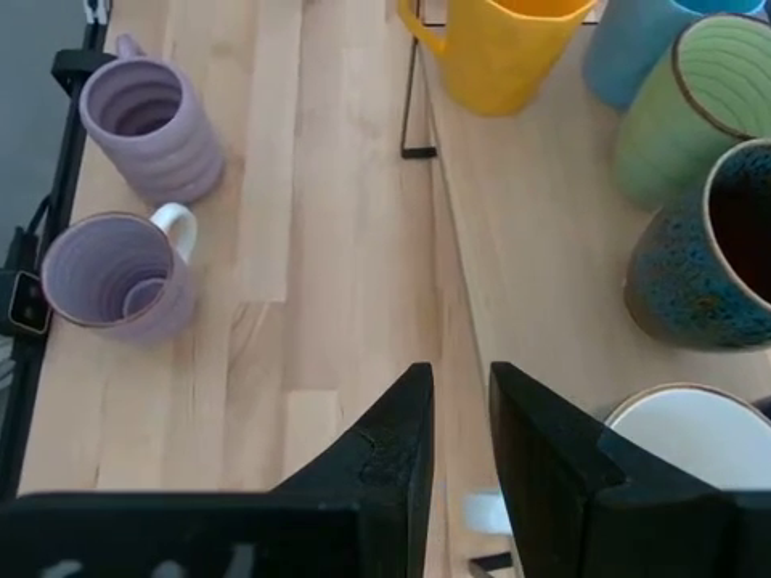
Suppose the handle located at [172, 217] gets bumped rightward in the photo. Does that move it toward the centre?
Yes.
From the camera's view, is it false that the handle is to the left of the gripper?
No.
